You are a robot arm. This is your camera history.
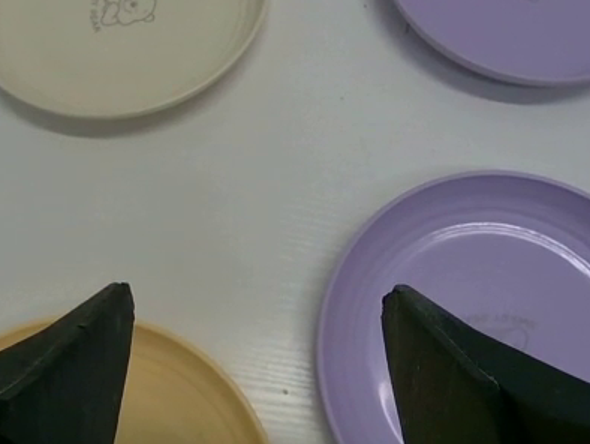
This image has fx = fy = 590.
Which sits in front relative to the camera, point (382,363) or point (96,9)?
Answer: point (382,363)
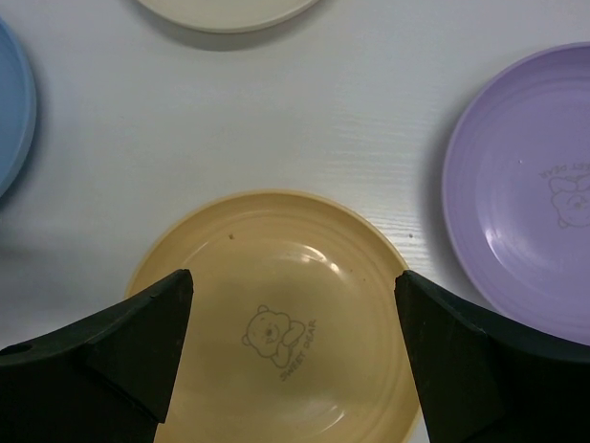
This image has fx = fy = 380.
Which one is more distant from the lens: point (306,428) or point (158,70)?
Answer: point (158,70)
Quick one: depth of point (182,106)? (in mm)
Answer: around 279 mm
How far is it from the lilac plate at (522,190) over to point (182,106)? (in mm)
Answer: around 247 mm
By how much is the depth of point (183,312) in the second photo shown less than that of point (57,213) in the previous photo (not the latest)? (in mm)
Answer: 198 mm
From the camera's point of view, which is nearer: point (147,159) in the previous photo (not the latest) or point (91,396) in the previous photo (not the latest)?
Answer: point (91,396) in the previous photo (not the latest)
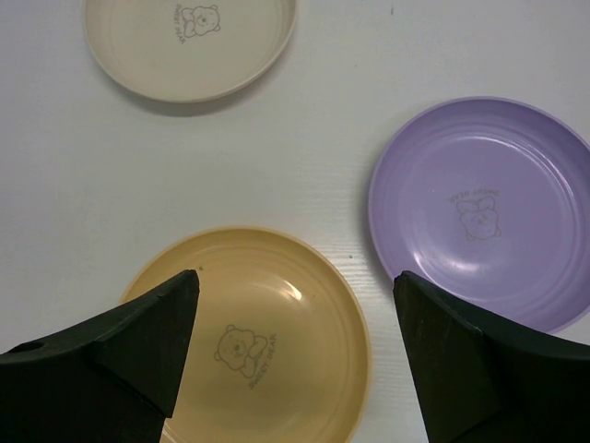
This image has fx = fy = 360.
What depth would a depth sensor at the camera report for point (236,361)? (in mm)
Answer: around 284 mm
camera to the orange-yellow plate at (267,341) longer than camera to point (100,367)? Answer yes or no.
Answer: yes
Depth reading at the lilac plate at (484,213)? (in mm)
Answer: around 305 mm
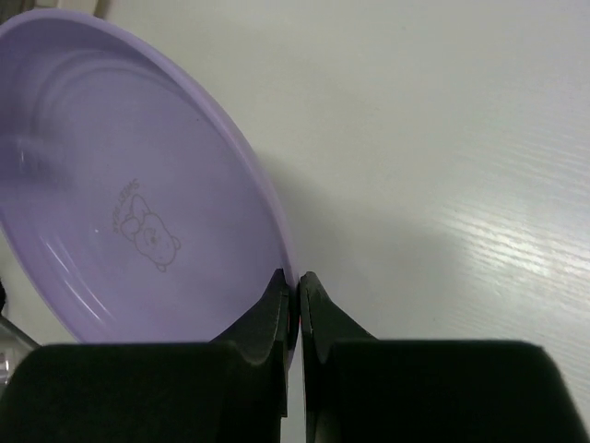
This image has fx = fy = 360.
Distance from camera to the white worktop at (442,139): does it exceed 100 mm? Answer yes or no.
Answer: yes
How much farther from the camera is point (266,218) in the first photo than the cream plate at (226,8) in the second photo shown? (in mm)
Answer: 60 mm
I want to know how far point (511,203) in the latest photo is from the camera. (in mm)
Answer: around 228 mm
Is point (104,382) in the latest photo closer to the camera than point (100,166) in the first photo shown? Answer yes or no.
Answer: yes
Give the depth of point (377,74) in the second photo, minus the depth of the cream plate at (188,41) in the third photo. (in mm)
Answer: -74 mm
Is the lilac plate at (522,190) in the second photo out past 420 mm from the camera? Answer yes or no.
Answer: no
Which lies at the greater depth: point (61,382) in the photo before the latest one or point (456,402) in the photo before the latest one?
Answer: point (456,402) in the photo before the latest one
